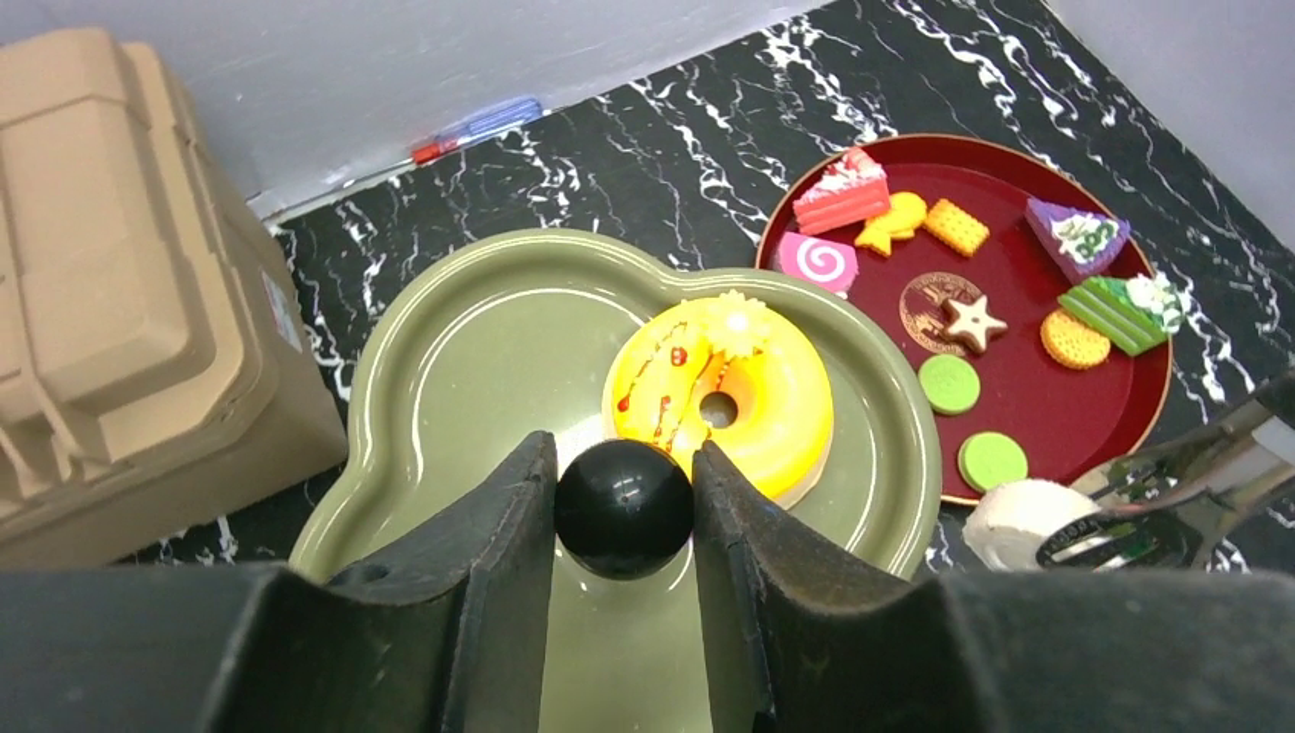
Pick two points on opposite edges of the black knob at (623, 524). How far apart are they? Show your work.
Physical span ≈ 2.7 cm
Edges: (623, 440), (623, 579)
Span in the image = 579 - 440 = 139 px
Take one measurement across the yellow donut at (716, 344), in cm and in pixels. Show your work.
Physical span ≈ 6.3 cm
Edges: (624, 348), (831, 431)
Span in the image = √((831 - 624)² + (431 - 348)²) = 223 px
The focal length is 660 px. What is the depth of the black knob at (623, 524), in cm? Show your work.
Depth = focal length × physical span / span in the image = 660 × 2.7 / 139 = 12.8 cm
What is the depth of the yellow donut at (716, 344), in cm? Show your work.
Depth = focal length × physical span / span in the image = 660 × 6.3 / 223 = 18.6 cm
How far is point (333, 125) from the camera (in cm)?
52.2
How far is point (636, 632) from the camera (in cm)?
19.1
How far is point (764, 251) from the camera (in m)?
0.501
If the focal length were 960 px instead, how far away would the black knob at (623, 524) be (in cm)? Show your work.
Depth = focal length × physical span / span in the image = 960 × 2.7 / 139 = 18.6 cm
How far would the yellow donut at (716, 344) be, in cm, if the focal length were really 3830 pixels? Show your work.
Depth = focal length × physical span / span in the image = 3830 × 6.3 / 223 = 108.2 cm
